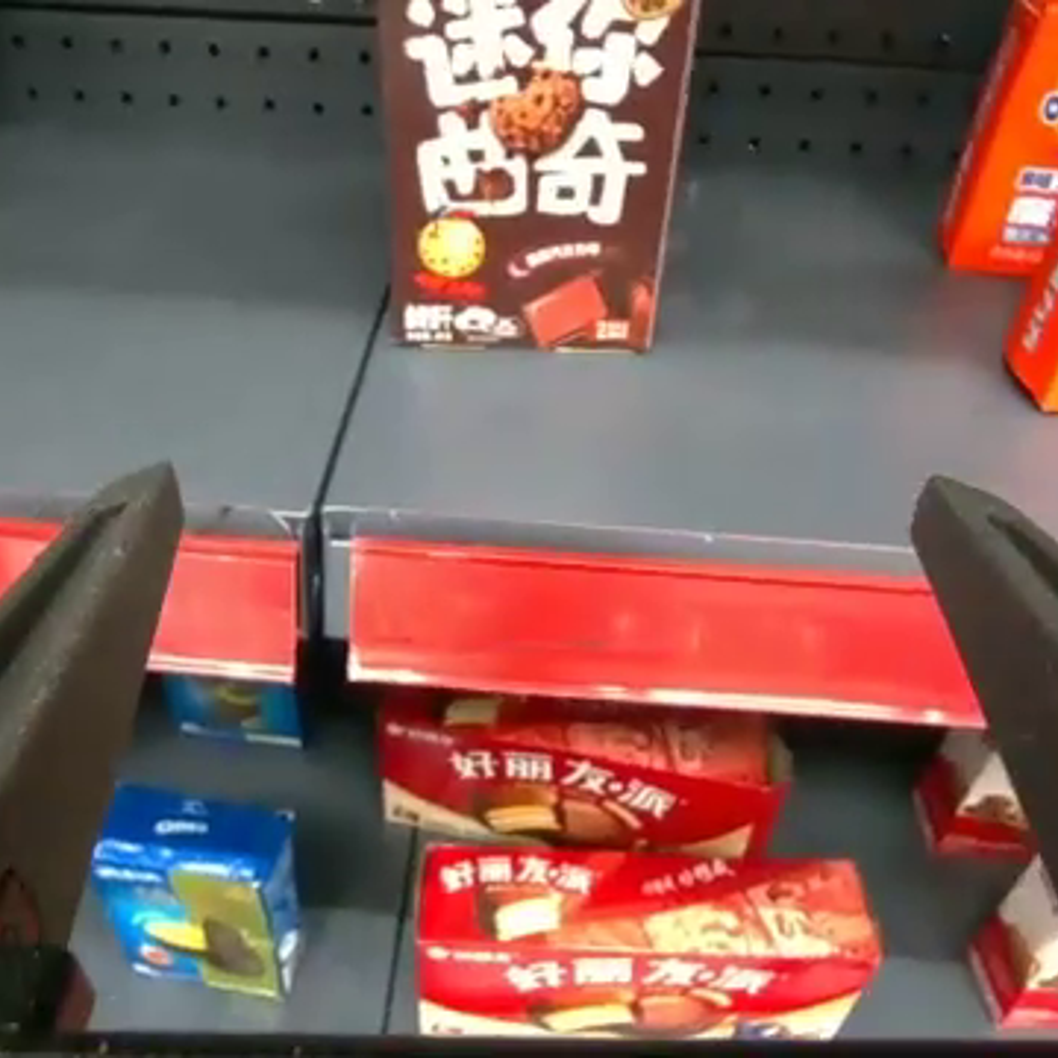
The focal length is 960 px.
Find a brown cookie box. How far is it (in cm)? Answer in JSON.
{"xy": [536, 163], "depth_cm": 27.9}
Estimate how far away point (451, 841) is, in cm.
61.7
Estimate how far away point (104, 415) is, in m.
0.281
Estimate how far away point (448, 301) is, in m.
0.307
